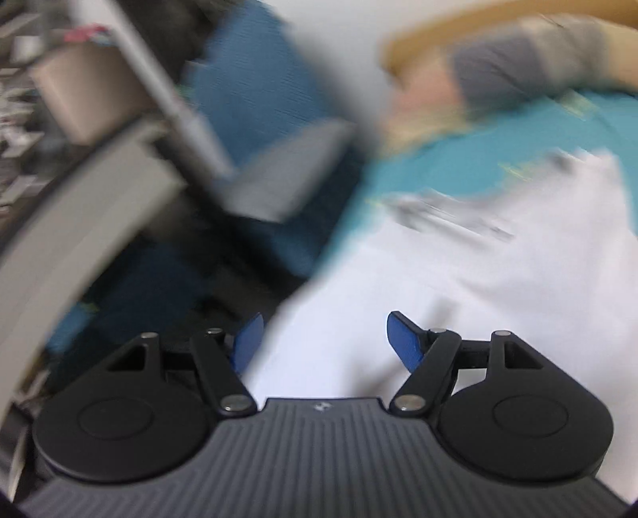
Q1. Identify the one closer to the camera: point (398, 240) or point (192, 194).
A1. point (398, 240)

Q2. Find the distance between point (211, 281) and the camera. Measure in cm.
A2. 103

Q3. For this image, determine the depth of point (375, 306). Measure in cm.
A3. 25

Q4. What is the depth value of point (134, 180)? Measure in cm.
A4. 50

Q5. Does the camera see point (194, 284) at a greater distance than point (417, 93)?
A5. yes

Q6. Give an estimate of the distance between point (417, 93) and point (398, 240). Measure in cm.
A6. 32

